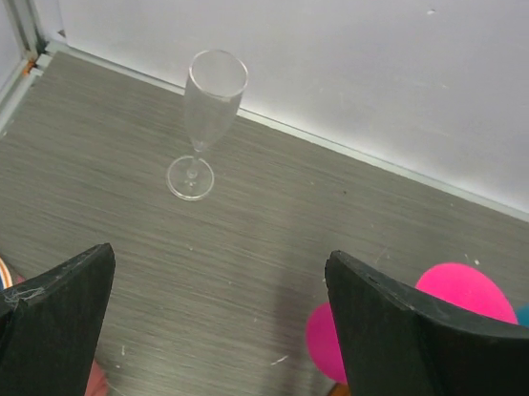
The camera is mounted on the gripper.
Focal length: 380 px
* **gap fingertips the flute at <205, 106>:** 22 cm
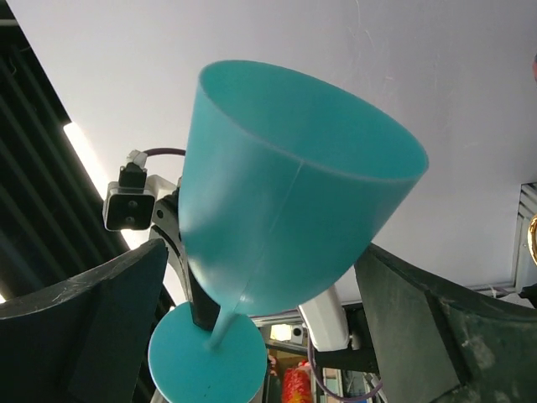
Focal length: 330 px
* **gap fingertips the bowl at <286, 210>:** 6 cm
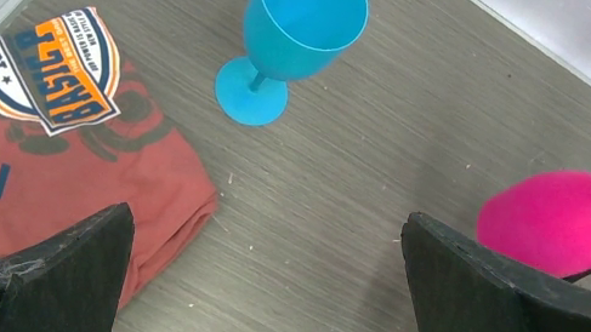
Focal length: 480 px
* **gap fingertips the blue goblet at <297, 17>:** 29 cm
